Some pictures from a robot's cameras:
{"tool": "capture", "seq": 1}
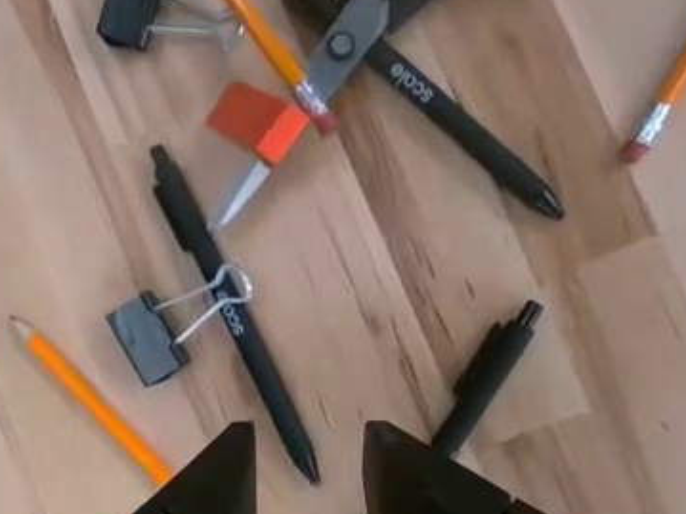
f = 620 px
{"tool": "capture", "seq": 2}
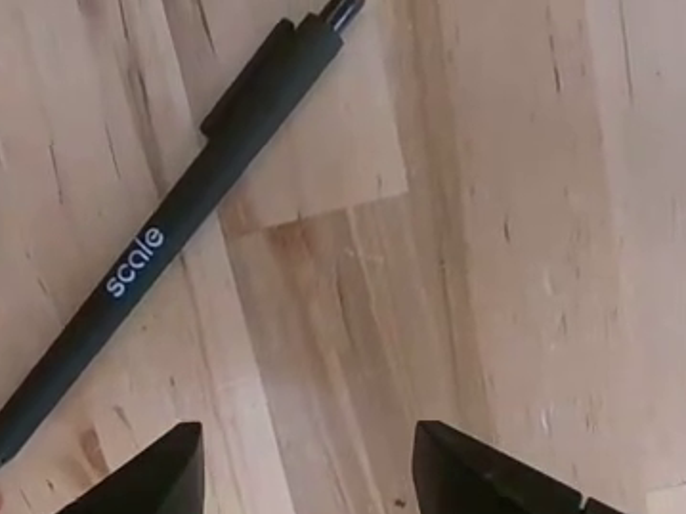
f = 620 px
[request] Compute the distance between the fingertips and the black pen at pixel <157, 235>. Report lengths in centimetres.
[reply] 6.0
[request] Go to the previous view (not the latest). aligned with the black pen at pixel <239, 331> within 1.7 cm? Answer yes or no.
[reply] No
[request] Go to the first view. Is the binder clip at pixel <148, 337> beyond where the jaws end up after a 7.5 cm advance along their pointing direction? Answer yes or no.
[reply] Yes
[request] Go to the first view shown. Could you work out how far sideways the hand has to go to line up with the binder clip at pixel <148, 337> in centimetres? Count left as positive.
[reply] 5.4
